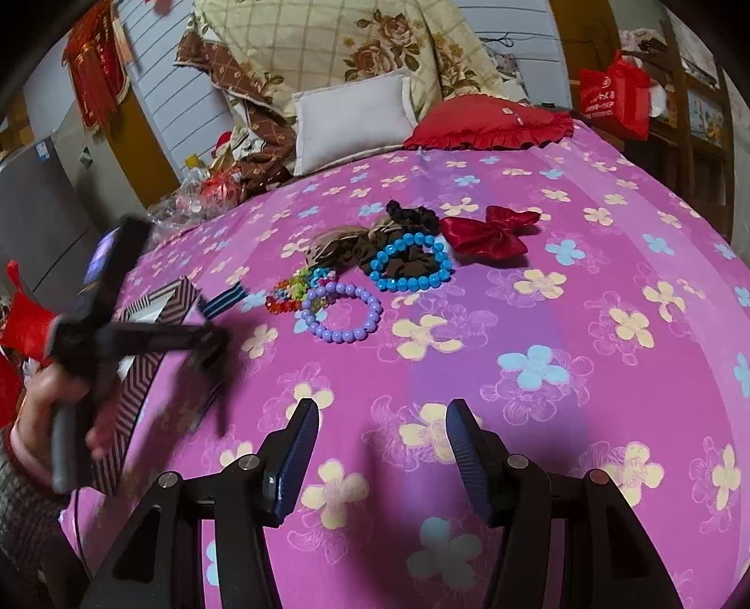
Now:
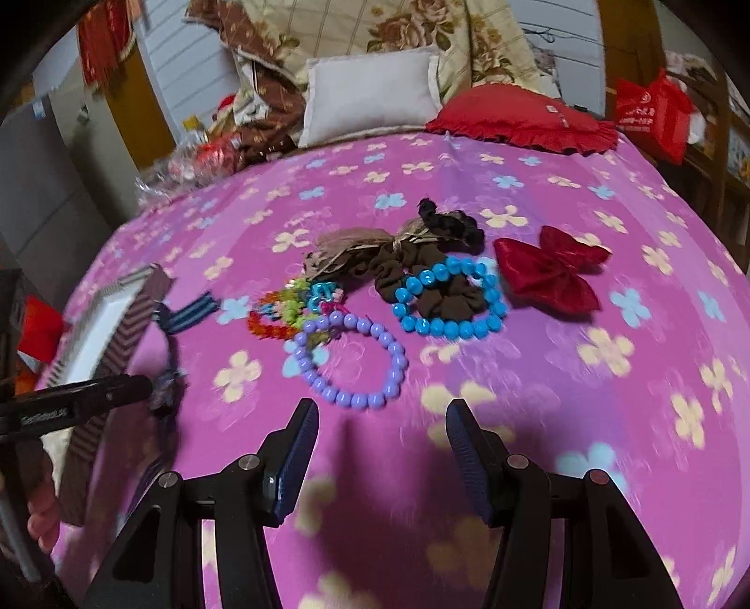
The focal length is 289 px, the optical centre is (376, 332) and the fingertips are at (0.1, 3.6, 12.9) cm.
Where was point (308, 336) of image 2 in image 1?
[311, 302]
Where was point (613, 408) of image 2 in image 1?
[548, 321]
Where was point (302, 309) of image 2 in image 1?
[307, 289]
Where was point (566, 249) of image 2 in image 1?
[503, 218]
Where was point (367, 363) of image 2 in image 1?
[353, 314]
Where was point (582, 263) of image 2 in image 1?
[515, 225]
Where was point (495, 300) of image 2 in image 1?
[443, 259]
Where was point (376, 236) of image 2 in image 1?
[355, 229]
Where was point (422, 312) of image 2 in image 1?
[390, 275]
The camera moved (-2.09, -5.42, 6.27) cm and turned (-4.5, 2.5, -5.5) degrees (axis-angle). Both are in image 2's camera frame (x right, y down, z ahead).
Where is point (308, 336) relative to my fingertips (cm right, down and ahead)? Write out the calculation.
Match in image 1: (311, 302)
Lens distortion: small
Without the rotation = (311, 302) rotated by (4.5, -2.5, 5.5) degrees = (301, 272)
Disparity in y = 272 - 336 = -64 px
Pixels from centre = 272 - 332 = -60 px
Depth = (focal length × move down - pixels from centre × move ahead) / disparity = (289 × (-5.42) - (-60) × 6.27) / (-64) = (-1566.38 - (-376.2)) / (-64) = -1190.18 / (-64) = 18.6 cm
Right of the camera = (x - centre x) × depth / focal length = (308 - 376) × 18.6 / 289 = -4.4 cm
Down from the camera = (y - centre y) × depth / focal length = (336 - 332) × 18.6 / 289 = 0.3 cm
From the fingertips = (right, down, depth) - fingertips = (-4.4, 0.3, 18.6) - (0.1, 3.6, 12.9) = (-4.5, -3.3, 5.7) cm
Between the fingers? no
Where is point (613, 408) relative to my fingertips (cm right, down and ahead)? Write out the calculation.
Match in image 1: (548, 321)
Lens distortion: too large to triangulate
Estimated depth ≈ 11.9 cm
Right of the camera ≈ 13.4 cm
Down from the camera ≈ 4.3 cm
From the fingertips = (right, down, depth) - fingertips = (13.4, 4.3, 11.9) - (0.1, 3.6, 12.9) = (13.3, 0.7, -1.0) cm
Between the fingers? no
